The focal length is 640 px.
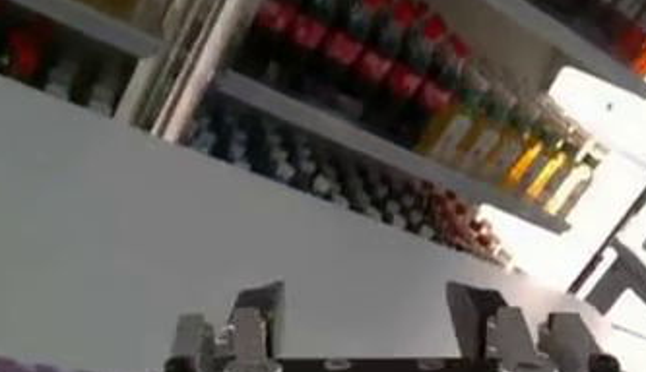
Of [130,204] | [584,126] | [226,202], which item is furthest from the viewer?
[584,126]

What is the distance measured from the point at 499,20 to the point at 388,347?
1.267 metres

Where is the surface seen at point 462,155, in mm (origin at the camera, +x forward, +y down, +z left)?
(1299, -62, -284)

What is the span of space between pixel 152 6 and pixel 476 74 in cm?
63.7

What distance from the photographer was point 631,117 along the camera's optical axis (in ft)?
4.806

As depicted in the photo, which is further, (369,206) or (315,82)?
(369,206)

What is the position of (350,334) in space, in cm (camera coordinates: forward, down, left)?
(45.6, 10.3, -1.9)

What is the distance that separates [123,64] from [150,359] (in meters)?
0.999

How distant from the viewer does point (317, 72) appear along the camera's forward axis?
3.748 ft

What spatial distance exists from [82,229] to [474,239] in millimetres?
1144

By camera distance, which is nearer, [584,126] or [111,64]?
[111,64]

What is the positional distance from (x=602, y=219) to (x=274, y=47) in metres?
1.051

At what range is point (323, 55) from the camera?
1127 mm

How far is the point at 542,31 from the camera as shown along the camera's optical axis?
4.024 ft

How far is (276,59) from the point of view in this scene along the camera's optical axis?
110.8 centimetres

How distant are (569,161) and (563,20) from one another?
1.000 feet

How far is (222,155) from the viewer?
1.213 m

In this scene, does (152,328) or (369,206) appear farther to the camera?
(369,206)

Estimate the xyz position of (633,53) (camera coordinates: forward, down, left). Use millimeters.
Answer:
(1338, -283, -664)

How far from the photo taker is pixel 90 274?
1.188 feet

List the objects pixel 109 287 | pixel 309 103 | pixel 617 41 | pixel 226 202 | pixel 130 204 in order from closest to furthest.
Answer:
pixel 109 287
pixel 130 204
pixel 226 202
pixel 309 103
pixel 617 41

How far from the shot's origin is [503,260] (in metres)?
1.493

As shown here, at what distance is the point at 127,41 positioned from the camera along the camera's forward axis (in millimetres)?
992
